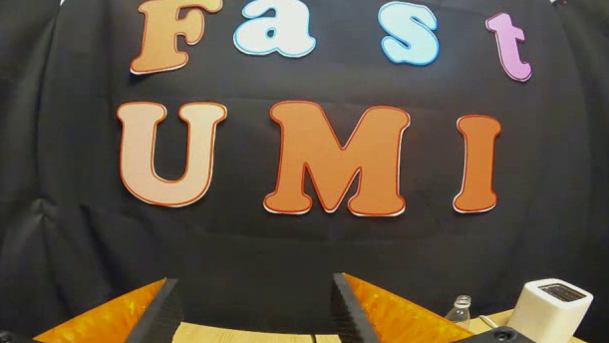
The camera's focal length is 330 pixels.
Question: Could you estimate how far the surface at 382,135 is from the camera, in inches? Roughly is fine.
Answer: 31in.

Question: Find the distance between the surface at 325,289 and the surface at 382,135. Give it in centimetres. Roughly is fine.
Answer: 48cm.

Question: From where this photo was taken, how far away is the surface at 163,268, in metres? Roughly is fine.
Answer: 0.79m.

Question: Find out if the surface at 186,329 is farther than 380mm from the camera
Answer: Yes.

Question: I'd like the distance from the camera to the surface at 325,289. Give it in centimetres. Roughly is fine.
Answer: 81cm.

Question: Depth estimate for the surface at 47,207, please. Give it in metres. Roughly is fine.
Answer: 0.70m.

